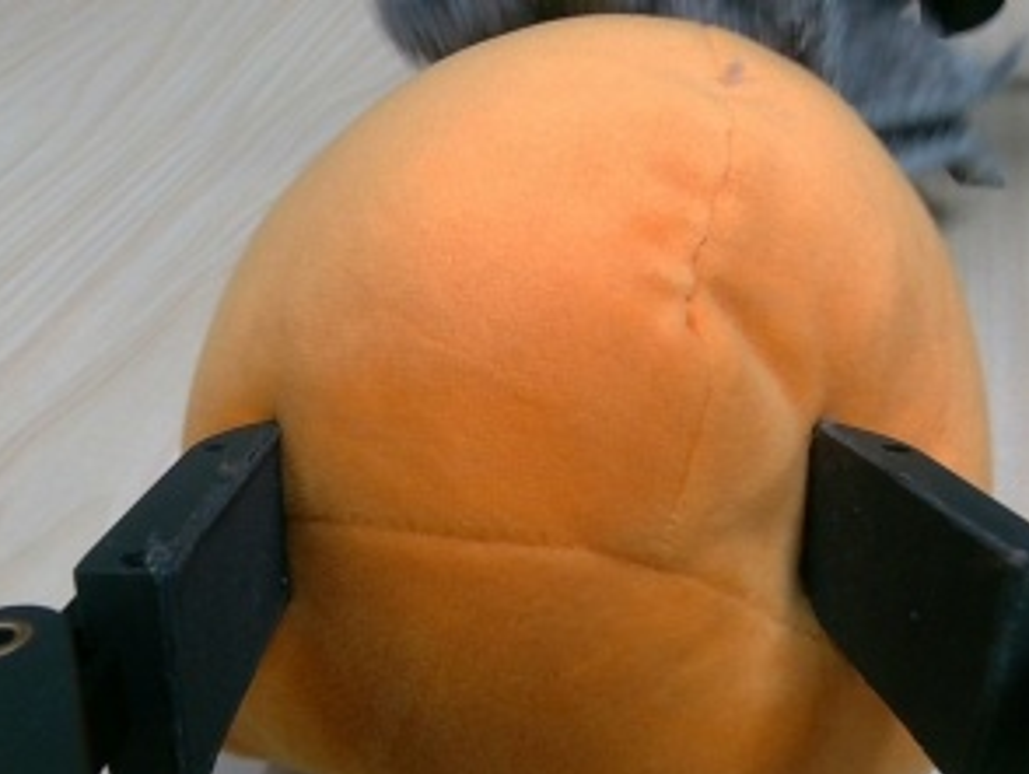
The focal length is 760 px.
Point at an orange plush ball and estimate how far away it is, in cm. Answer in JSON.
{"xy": [596, 271], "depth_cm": 8.0}
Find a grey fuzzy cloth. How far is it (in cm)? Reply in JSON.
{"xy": [880, 54], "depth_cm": 17.5}
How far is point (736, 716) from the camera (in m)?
0.08
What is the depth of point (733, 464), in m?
0.08
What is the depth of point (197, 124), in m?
0.28
